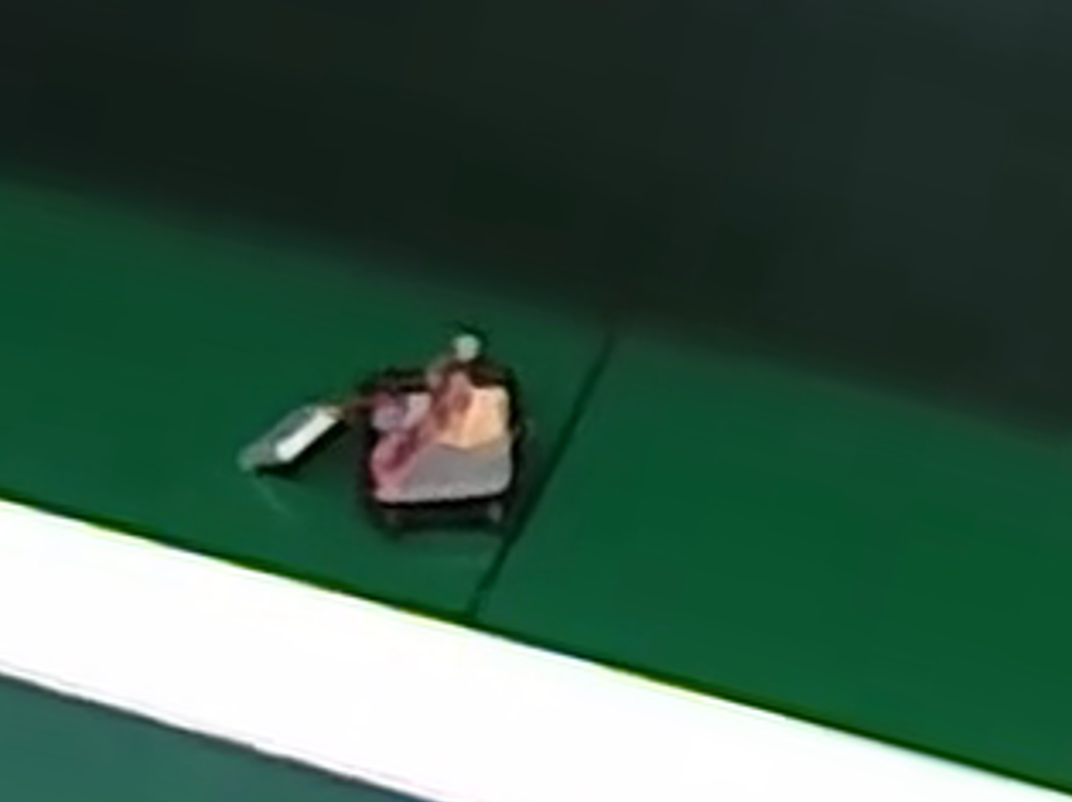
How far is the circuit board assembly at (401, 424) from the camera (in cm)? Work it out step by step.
Opposite edges: (240, 452), (522, 452)
Real span ≈ 6.4 cm
Apparent span = 522 - 240 = 282 px
Focal length ≈ 2560 px
Depth = focal length * real span / apparent span = 2560 * 6.4 / 282 = 58.1 cm
